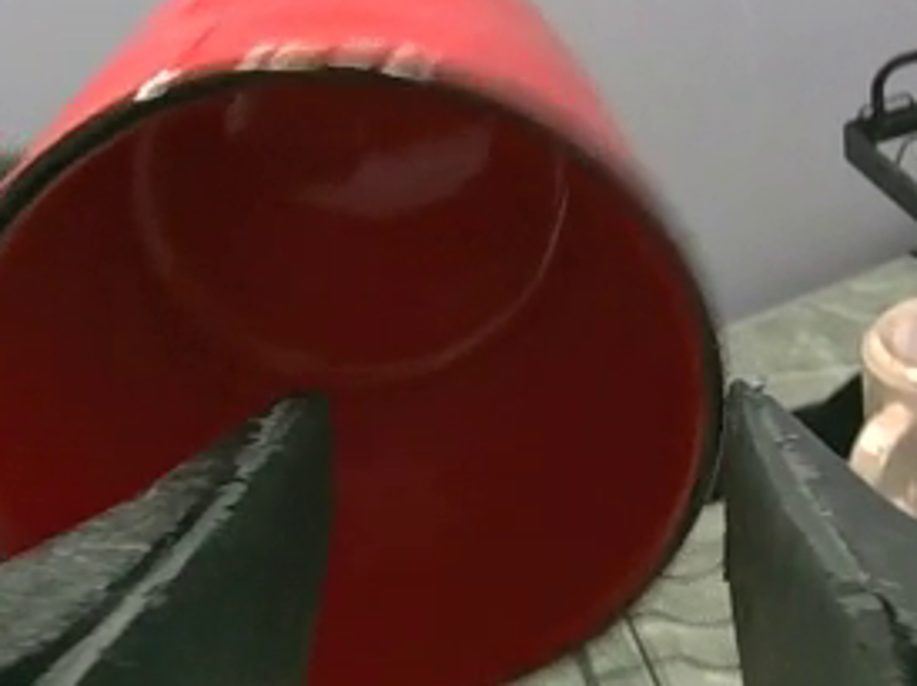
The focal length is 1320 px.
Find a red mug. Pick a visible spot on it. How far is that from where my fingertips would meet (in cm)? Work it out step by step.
Where the fingertips would meet: pixel (520, 422), depth ~ 14.9 cm
Red mug: pixel (353, 182), depth ~ 20.9 cm
Ahead = object depth - fingertip depth = 20.9 - 14.9 = 6.0 cm
Right of the fingertips ~ -2.9 cm
Down from the fingertips ~ -3.1 cm
Straight-line distance = sqrt(ahead**2 + right**2 + down**2) = sqrt(6.0**2 + (-2.9)**2 + (-3.1)**2) = 7.3 cm
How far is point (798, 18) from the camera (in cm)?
93.9
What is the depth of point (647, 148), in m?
0.936
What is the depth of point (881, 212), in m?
1.038
